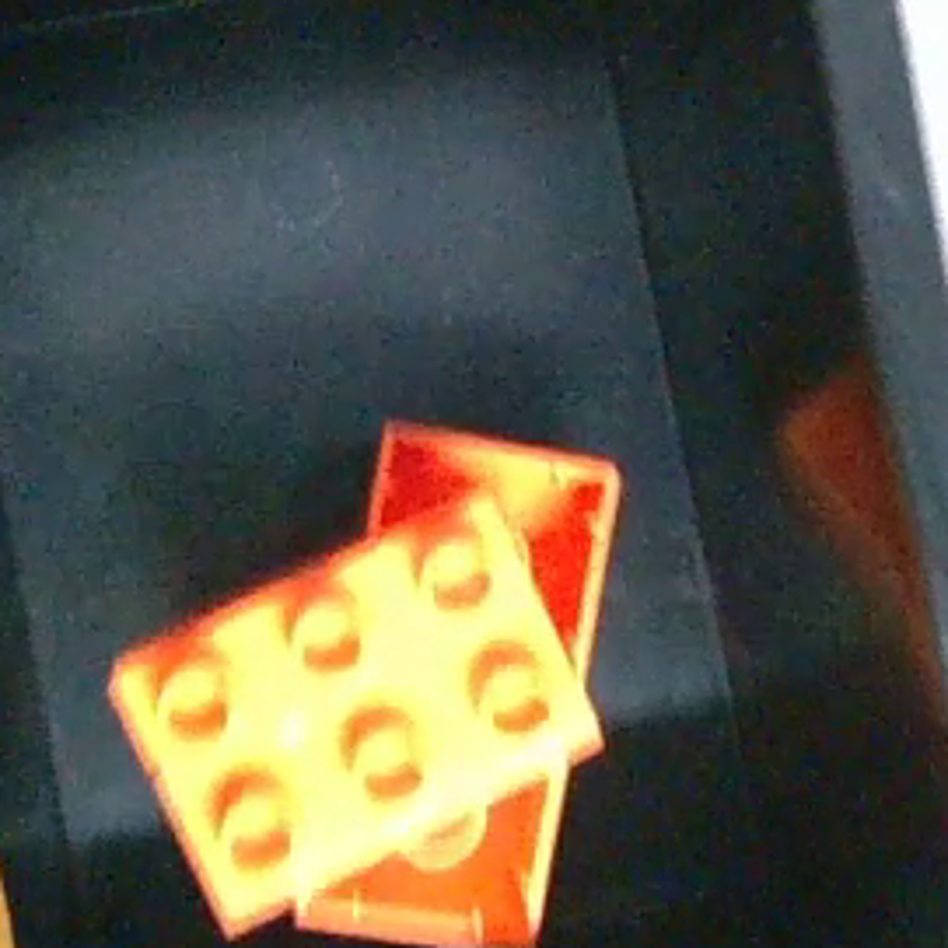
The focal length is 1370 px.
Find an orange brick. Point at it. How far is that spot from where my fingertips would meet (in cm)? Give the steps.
Where the fingertips would meet: at (531, 885), depth ≈ 9.4 cm
Orange brick: at (379, 690), depth ≈ 15.5 cm
Forward = object depth − fingertip depth = 15.5 − 9.4 = 6.1 cm
Right of the fingertips ≈ -1.6 cm
Down from the fingertips ≈ 0.0 cm
Straight-line distance = √(forward² + right² + down²) = √(6.1² + (-1.6)² + 0.0²) = 6.3 cm
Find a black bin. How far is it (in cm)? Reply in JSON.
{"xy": [187, 54], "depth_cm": 19.8}
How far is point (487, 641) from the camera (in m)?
0.157
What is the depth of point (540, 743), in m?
0.157
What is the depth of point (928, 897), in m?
0.145
